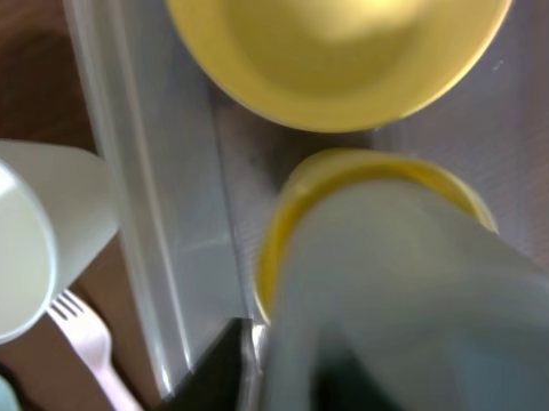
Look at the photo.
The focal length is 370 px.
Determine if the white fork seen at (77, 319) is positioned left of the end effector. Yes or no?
yes
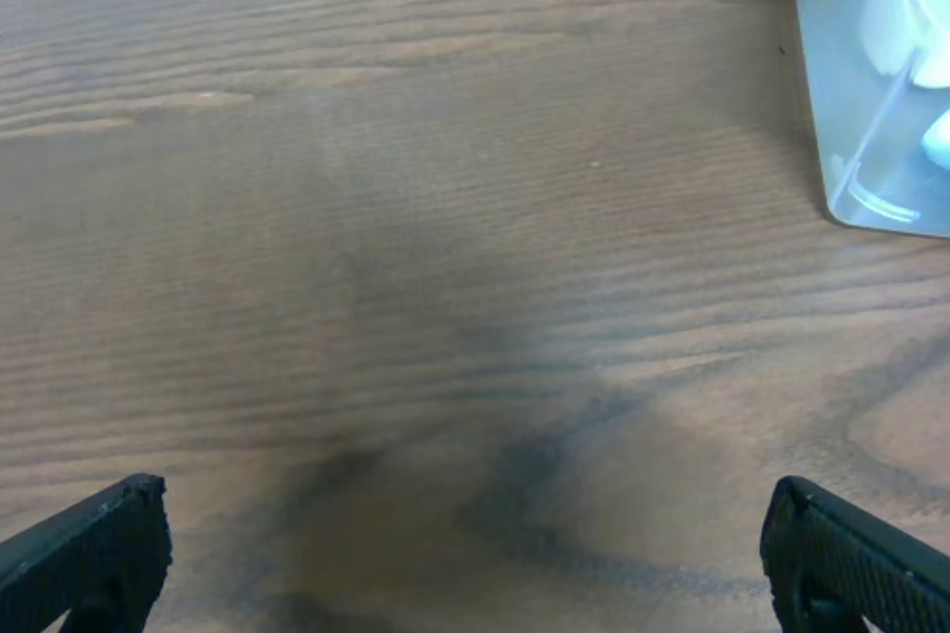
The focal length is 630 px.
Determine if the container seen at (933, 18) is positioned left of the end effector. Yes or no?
no
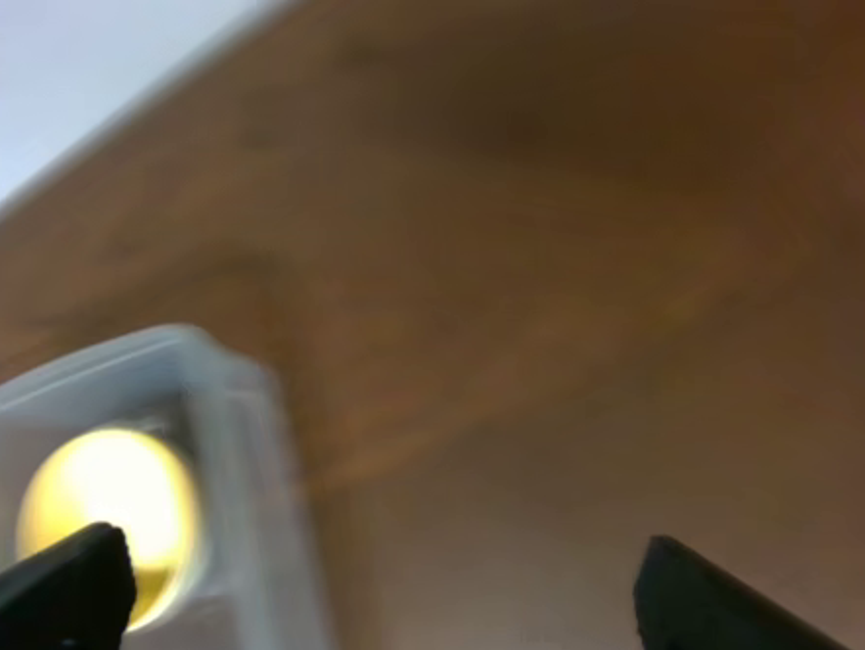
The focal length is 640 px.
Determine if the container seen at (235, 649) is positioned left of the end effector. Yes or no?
yes
